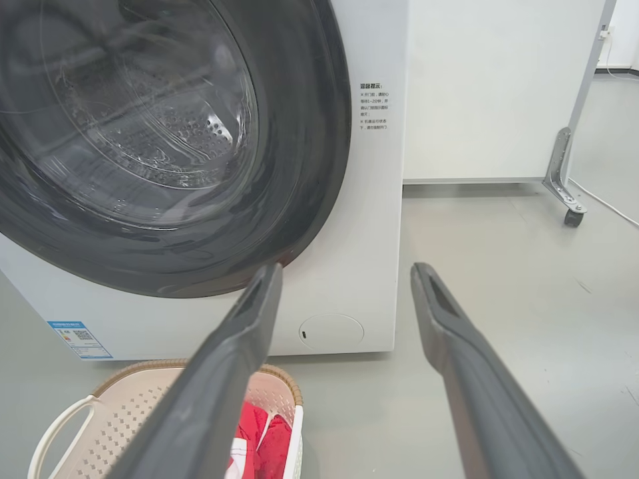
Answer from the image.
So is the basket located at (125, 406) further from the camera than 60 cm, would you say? no
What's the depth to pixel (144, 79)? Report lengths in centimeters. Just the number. 40.9
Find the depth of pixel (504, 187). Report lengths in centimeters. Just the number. 112.2
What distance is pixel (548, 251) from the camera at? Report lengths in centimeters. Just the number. 77.5
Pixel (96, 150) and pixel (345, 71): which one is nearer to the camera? pixel (345, 71)
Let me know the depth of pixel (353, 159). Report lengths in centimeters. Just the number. 38.5
